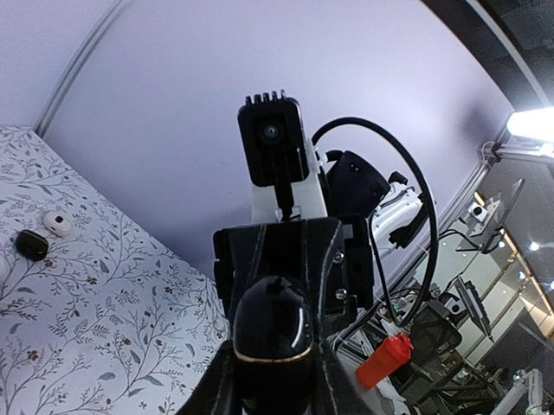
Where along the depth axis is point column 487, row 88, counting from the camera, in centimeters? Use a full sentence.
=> Point column 487, row 88 appears at a camera distance of 65.8 cm.
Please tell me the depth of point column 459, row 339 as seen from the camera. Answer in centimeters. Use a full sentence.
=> Point column 459, row 339 appears at a camera distance of 164.9 cm.
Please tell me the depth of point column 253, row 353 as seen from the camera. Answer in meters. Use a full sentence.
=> The estimated depth of point column 253, row 353 from the camera is 0.065 m.
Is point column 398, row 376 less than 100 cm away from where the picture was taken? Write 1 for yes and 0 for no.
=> 0
